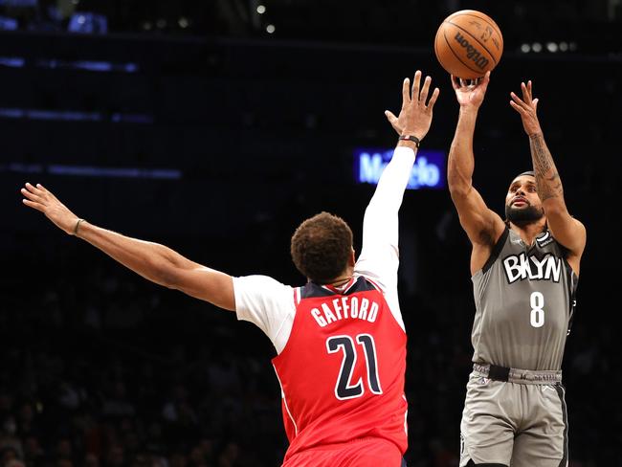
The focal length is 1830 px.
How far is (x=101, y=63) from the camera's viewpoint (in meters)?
32.9

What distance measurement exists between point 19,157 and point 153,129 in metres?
2.51

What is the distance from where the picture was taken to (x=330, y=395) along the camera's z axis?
799 cm

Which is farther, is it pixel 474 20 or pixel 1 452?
pixel 1 452

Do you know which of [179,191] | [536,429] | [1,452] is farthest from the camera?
[179,191]

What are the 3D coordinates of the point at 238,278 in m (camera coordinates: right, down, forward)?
(-0.32, 0.20, 8.23)

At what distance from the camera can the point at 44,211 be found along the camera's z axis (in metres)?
8.14

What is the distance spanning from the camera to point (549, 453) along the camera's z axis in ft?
36.4

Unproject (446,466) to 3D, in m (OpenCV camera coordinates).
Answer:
(2.00, 3.44, 27.07)

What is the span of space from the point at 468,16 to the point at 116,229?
22.6 m

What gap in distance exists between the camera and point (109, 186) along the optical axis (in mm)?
33882

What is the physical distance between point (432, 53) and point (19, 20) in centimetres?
763

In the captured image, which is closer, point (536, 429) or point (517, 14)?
point (536, 429)

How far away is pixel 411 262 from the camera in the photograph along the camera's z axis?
37832 millimetres

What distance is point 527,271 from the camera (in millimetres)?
11447

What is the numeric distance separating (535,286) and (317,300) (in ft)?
11.4

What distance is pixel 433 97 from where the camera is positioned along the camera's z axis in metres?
9.96

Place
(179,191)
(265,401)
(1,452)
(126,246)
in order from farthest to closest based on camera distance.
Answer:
(179,191) → (265,401) → (1,452) → (126,246)

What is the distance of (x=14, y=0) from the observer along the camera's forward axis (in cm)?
3388

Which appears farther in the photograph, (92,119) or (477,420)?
(92,119)

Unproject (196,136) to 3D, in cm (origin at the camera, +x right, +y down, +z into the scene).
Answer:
(-211, -179, 3371)

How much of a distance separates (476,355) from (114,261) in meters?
23.1

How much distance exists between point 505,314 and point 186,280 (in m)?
3.80
